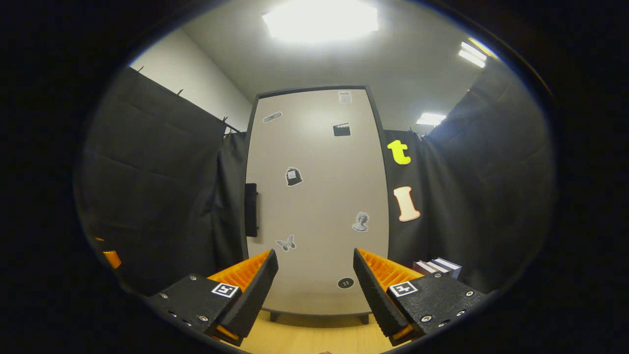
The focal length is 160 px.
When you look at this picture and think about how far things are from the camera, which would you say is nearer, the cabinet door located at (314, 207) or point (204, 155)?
cabinet door located at (314, 207)

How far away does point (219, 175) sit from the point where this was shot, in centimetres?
113.6

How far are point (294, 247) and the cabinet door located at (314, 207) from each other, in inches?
4.9

